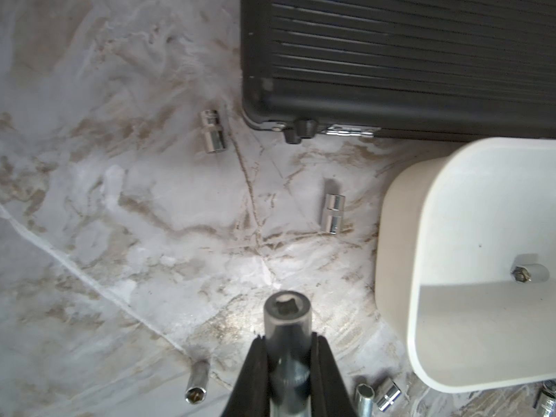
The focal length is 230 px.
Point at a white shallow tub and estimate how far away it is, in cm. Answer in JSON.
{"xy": [510, 203], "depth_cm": 22.6}
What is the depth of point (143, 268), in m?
0.18
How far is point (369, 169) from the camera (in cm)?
19.7
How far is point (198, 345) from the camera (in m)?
0.20
